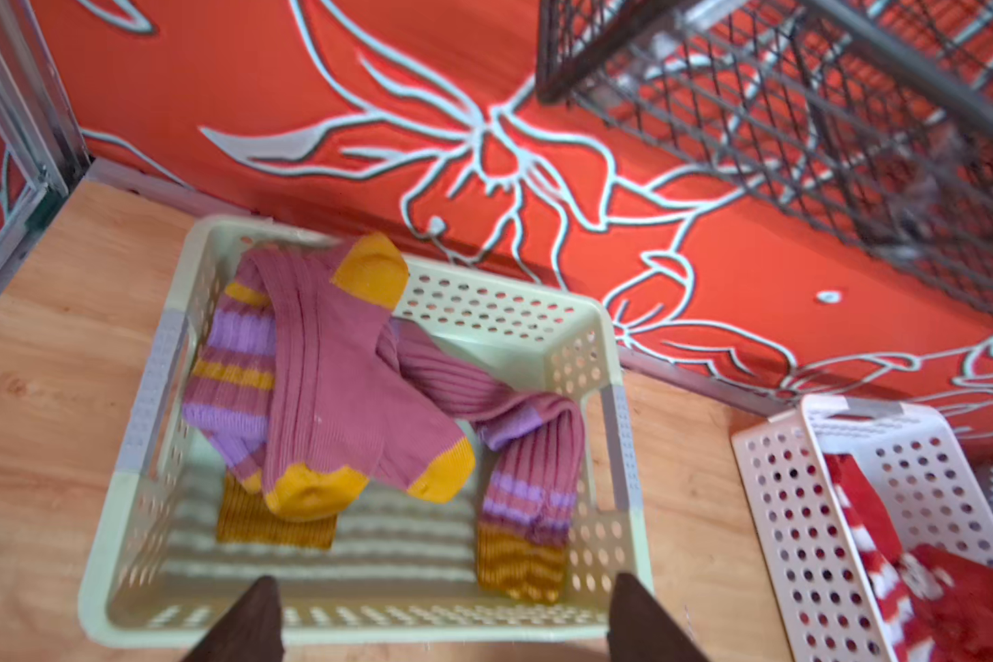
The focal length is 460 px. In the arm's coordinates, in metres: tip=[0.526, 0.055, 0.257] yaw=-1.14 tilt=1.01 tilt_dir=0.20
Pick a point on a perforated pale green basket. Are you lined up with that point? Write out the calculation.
Perforated pale green basket: pixel (345, 628)
Where the gripper would land, going straight down: (316, 603)
Gap right in the image ≈ 0.007 m
Gap up in the image ≈ -0.010 m
Image right, in the arm's axes = (cos(yaw), sin(yaw)) = (cos(-1.14), sin(-1.14)) = (0.418, -0.909)
Image up, in the arm's axes = (-sin(yaw), cos(yaw)) = (0.909, 0.418)
Move = gap right * image right + gap up * image up = 0.007 * (0.418, -0.909) + (-0.010) * (0.909, 0.418) = (-0.006, -0.011) m
Goal = tip + move = (0.526, 0.055) + (-0.006, -0.011) = (0.520, 0.044) m
Distance to move = sqrt((-0.006)^2 + (-0.011)^2) = 0.013 m
Lined up (within 0.02 m)? 0.013 < 0.02, so yes
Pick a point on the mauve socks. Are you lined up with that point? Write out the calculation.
Mauve socks: pixel (339, 381)
Where the gripper would land, going straight down: (316, 603)
Gap right in the image ≈ -0.008 m, after correcting for the viewing angle (in raw pixels, the point is right of the landing spot)
Gap up in the image ≈ 0.108 m
Image right, in the arm's axes = (cos(yaw), sin(yaw)) = (cos(-1.14), sin(-1.14)) = (0.418, -0.909)
Image up, in the arm's axes = (-sin(yaw), cos(yaw)) = (0.909, 0.418)
Move = gap right * image right + gap up * image up = -0.008 * (0.418, -0.909) + 0.108 * (0.909, 0.418) = (0.095, 0.052) m
Goal = tip + move = (0.526, 0.055) + (0.095, 0.052) = (0.621, 0.107) m
Distance to move = sqrt(0.095^2 + 0.052^2) = 0.108 m
Lined up (within 0.02 m)? 0.108 >= 0.02, so no
